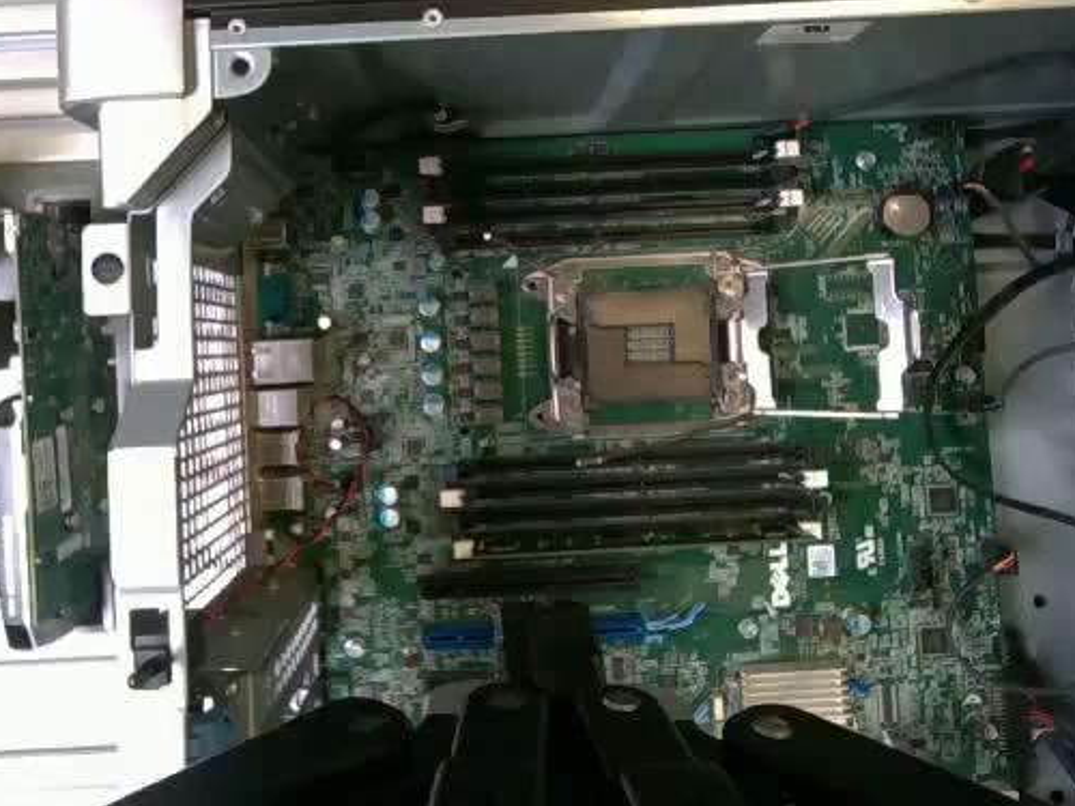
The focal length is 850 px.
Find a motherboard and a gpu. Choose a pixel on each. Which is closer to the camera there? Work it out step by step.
Motherboard: at (643, 336), depth: about 35.7 cm
Gpu: at (54, 422), depth: about 31.2 cm
Depths: 31.2 < 35.7
Answer: gpu
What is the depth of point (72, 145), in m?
0.385
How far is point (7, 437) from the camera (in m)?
0.297
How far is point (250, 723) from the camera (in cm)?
24.5
